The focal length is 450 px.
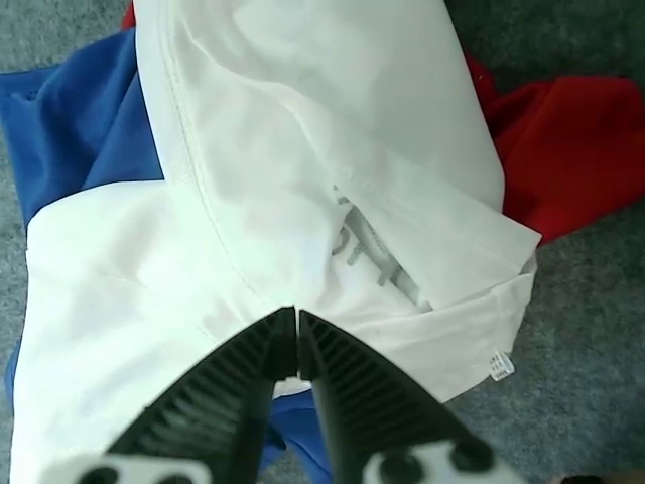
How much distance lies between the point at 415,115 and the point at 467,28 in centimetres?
6.0

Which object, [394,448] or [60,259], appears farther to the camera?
[60,259]

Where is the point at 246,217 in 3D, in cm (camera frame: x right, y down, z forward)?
(-2.9, -1.0, 17.5)

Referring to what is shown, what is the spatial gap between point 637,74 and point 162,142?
0.195m

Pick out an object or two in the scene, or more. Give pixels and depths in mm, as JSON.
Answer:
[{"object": "crumpled white shirt", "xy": [303, 202], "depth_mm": 172}, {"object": "blue shirt", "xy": [92, 121], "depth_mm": 191}]

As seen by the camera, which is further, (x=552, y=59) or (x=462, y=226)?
(x=552, y=59)

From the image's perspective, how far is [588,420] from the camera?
0.733 ft

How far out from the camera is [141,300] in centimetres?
19.7

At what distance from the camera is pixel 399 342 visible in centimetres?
17.8

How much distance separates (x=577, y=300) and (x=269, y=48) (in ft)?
0.581

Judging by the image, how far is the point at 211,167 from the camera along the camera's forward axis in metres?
0.176

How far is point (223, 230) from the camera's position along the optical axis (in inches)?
7.01

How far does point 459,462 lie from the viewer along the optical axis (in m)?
0.076

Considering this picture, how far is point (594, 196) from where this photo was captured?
0.595ft

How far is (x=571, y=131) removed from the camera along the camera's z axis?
0.175 metres

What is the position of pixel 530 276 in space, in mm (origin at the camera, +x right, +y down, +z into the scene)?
(79, 13, 172)

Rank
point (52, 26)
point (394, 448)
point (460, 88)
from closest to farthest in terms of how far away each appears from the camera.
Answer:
point (394, 448) → point (460, 88) → point (52, 26)

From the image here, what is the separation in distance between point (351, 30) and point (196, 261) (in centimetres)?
10.8
